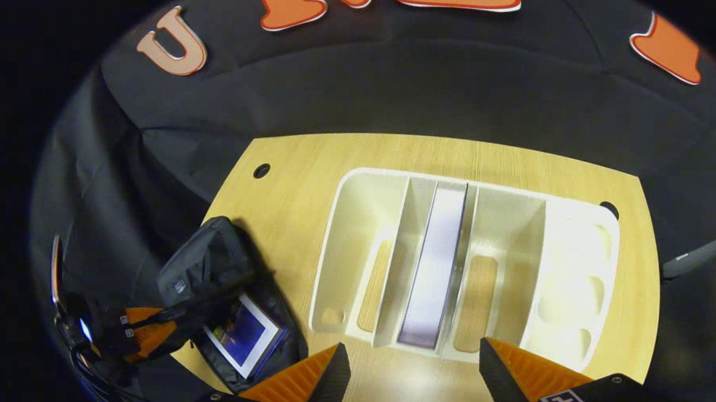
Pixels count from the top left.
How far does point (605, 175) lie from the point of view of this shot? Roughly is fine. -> 376 mm
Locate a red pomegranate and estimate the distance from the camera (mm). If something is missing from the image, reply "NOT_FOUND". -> NOT_FOUND
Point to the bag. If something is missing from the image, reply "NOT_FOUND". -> (209, 257)
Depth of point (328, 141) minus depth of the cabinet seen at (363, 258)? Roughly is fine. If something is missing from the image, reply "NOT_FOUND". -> NOT_FOUND
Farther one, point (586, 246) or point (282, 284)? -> point (282, 284)
